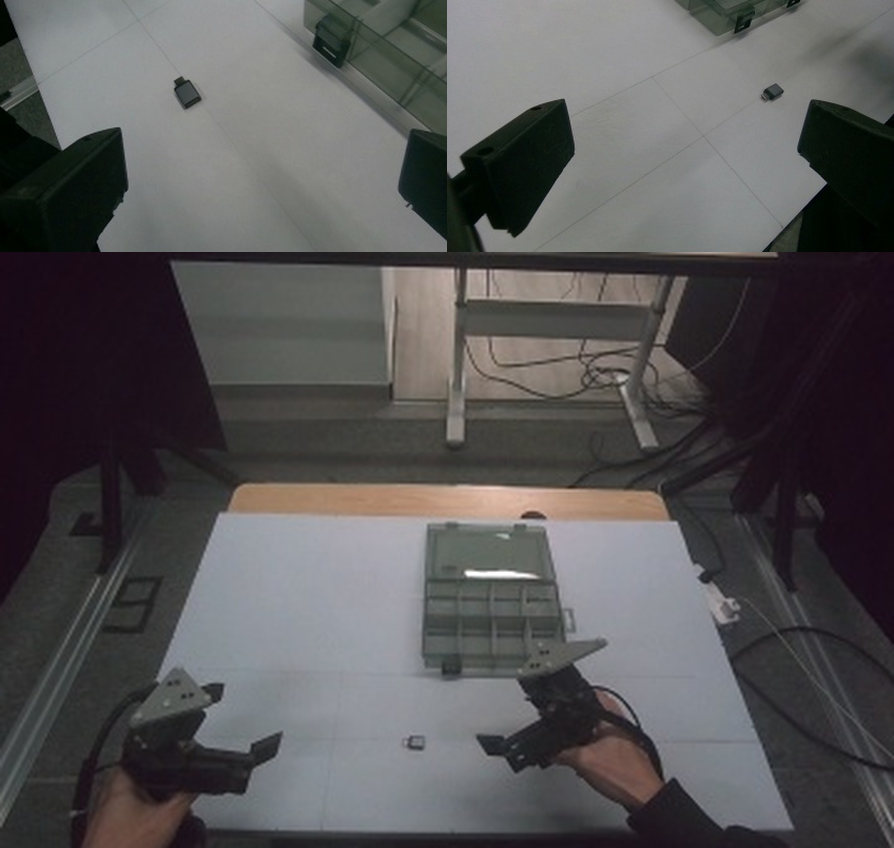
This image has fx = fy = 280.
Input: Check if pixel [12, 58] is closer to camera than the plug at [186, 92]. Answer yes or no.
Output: No
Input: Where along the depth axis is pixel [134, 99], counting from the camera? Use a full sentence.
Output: The z-distance from the camera to pixel [134, 99] is 22.3 centimetres.
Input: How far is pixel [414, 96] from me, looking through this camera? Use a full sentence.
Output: From the lens, pixel [414, 96] is about 15.4 centimetres away.
